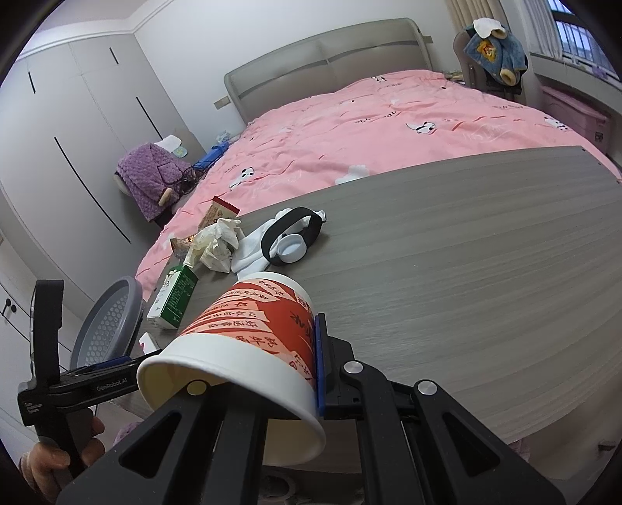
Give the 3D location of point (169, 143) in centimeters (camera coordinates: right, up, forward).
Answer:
(-117.4, 96.4, 153.3)

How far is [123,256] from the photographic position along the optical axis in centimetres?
120.5

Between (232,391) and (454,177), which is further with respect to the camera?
(454,177)

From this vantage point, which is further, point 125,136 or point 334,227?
point 125,136

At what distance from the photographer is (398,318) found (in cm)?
15.8

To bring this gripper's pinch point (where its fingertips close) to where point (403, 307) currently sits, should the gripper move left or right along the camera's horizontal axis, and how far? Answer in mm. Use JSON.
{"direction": "right", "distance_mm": 66}

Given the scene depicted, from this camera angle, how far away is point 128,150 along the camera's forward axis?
4.313 feet

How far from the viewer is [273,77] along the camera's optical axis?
65.23 inches

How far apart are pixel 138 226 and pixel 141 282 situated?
1069 millimetres

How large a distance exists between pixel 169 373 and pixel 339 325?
0.405 feet

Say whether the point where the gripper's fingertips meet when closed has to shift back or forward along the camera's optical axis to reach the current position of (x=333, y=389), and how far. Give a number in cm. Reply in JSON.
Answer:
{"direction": "back", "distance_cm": 5.6}

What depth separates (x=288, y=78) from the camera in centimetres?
165.0

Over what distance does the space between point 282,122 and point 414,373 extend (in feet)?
4.869

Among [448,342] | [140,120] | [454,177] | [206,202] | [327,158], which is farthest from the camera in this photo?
[140,120]

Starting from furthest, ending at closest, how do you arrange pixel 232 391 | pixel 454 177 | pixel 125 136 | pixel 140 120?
pixel 140 120 > pixel 125 136 > pixel 454 177 > pixel 232 391

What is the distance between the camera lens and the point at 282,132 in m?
1.038

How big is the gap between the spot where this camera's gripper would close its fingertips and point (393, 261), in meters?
0.100

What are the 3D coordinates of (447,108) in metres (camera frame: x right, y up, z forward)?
(0.414, 0.464, 0.532)

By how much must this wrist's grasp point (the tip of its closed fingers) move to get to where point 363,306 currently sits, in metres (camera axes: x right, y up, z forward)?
(0.038, 0.001, 0.048)

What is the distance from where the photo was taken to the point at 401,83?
118.8 centimetres

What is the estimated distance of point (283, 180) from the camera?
56.9 centimetres

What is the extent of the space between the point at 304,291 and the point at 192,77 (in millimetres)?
2763

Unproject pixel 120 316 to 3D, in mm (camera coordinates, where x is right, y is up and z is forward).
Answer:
(-435, -126, 401)

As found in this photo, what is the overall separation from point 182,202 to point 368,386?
147.1cm

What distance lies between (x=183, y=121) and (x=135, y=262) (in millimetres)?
1736

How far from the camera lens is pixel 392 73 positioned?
1.443 meters
